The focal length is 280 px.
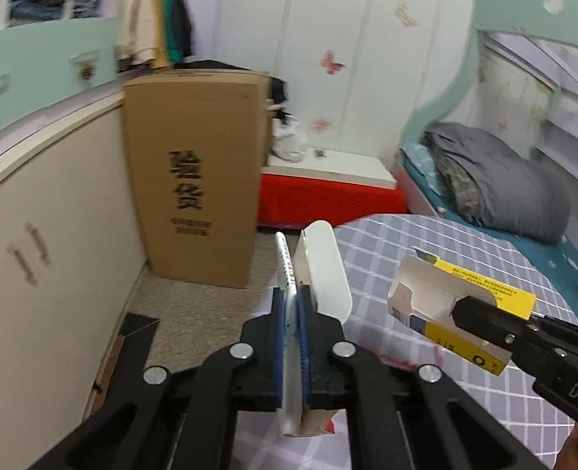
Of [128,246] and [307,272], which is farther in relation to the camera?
[128,246]

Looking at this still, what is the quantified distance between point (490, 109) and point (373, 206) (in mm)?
1047

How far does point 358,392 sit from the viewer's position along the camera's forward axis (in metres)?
0.063

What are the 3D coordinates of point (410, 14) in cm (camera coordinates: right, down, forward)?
(63.4, -112.9, 99.5)

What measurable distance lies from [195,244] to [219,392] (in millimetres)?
1013

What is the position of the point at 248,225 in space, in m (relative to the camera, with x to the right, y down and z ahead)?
(-0.142, -0.033, 0.979)

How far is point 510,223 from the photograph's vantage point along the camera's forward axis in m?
0.941

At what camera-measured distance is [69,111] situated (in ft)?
1.816

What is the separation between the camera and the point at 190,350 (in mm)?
902

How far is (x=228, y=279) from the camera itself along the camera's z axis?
1.131 m

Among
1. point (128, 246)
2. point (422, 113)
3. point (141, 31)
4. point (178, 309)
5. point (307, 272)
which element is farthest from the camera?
point (422, 113)

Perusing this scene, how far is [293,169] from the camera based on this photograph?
4.145 feet

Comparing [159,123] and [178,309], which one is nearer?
[159,123]

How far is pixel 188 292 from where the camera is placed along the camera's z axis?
1105 millimetres

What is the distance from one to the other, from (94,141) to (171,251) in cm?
54.9

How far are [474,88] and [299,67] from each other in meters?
1.053

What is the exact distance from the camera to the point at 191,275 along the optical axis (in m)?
1.119

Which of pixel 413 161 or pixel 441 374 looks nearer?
pixel 441 374

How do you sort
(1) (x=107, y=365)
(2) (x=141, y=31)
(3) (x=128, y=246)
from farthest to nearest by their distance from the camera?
(3) (x=128, y=246) → (1) (x=107, y=365) → (2) (x=141, y=31)

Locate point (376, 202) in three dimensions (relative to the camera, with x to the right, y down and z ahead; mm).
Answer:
(431, -159, 1327)

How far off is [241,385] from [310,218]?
132.8cm

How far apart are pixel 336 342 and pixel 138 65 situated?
1.088 m

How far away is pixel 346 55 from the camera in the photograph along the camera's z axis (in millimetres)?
1175
